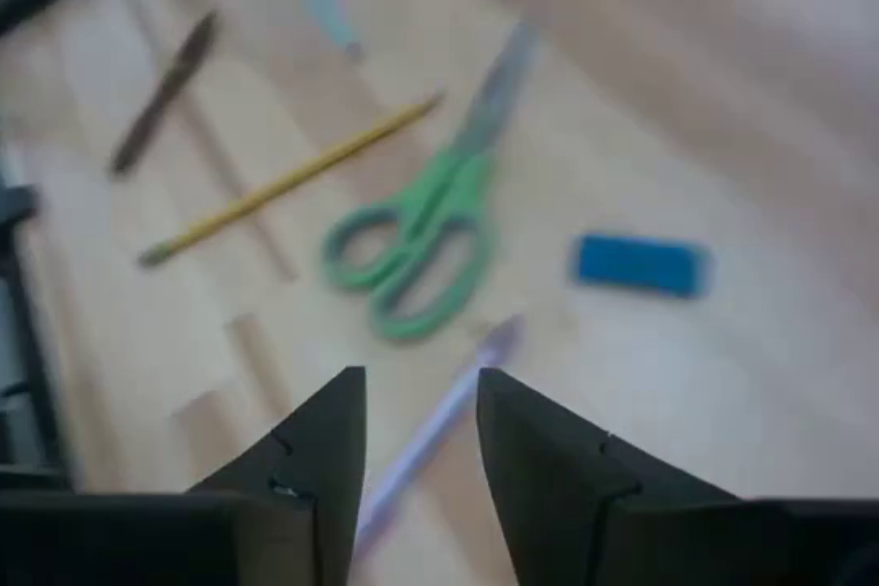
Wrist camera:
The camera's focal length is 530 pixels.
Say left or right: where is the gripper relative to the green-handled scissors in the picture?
left
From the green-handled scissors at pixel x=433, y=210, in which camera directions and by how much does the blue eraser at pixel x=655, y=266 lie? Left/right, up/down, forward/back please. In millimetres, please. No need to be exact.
86 right, 29 down and 43 back
